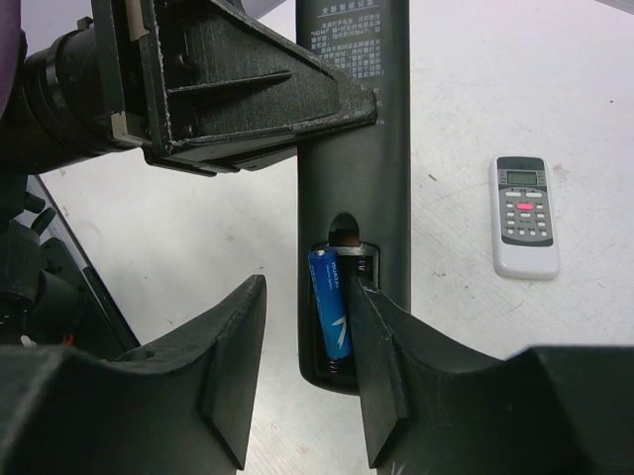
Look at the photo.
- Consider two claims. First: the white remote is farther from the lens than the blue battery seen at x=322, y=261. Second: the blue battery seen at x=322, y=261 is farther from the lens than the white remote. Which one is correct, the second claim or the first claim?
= the first claim
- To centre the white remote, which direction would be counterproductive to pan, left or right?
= left
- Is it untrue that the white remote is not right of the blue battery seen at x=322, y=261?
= yes
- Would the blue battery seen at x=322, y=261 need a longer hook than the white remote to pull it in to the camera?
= no
